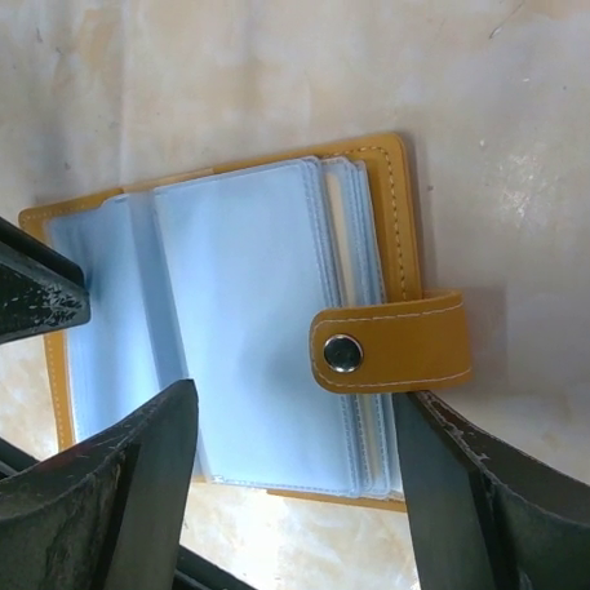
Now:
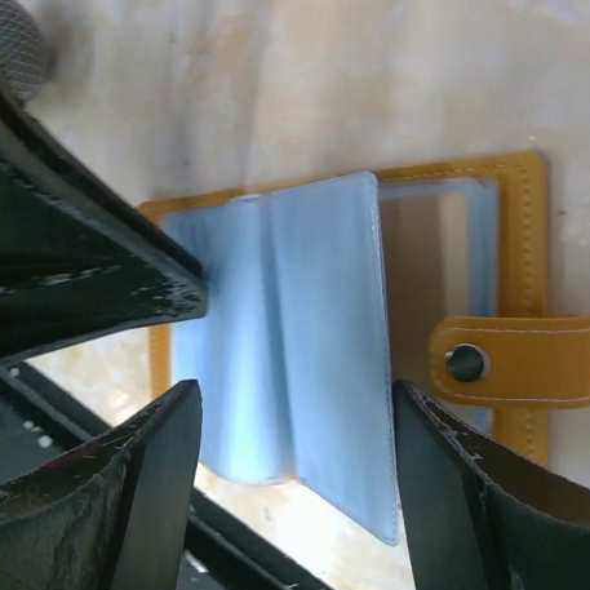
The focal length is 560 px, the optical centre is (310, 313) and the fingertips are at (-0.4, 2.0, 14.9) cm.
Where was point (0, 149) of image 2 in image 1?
out of view
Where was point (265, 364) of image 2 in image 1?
[160, 367]
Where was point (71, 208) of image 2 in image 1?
out of view
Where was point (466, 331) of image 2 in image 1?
[338, 322]
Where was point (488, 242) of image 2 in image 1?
[365, 224]
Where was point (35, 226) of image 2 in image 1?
out of view
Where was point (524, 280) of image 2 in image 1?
[398, 262]
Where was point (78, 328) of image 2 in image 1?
out of view
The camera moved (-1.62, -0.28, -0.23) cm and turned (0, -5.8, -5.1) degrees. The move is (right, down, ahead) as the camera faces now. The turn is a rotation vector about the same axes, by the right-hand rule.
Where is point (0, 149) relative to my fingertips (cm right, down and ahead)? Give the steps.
In image 1: out of view, so can't triangulate
Depth: about 13.8 cm
Right of the camera = (x - centre x) * depth / focal length = (0 - 310) * 13.8 / 560 = -7.6 cm
Down from the camera = (y - centre y) * depth / focal length = (149 - 313) * 13.8 / 560 = -4.0 cm
From the fingertips = (right, down, depth) - fingertips = (-7.6, -4.0, 13.8) - (-0.4, 2.0, 14.9) = (-7.2, -6.0, -1.1) cm
Between the fingers? no
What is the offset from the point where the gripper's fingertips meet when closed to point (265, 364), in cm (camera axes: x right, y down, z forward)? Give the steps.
In image 1: (160, 367)
Lens distortion: small
Corrected for the turn = (160, 367) rotated by (0, 5.8, 5.1) degrees = (215, 355)
Disparity in x = 215 - 265 = -50 px
Pixels from centre = 215 - 310 = -95 px
Depth = (focal length * move right - pixels from centre * move ahead) / disparity = (560 * (-1.62) - (-95) * (-0.23)) / (-50) = (-907.2 - 21.85) / (-50) = -929.05 / (-50) = 18.6 cm
Right of the camera = (x - centre x) * depth / focal length = (265 - 310) * 18.6 / 560 = -1.5 cm
Down from the camera = (y - centre y) * depth / focal length = (364 - 313) * 18.6 / 560 = 1.7 cm
From the fingertips = (right, down, depth) - fingertips = (-1.5, 1.7, 18.6) - (-0.4, 2.0, 14.9) = (-1.1, -0.3, 3.7) cm
Between the fingers? no
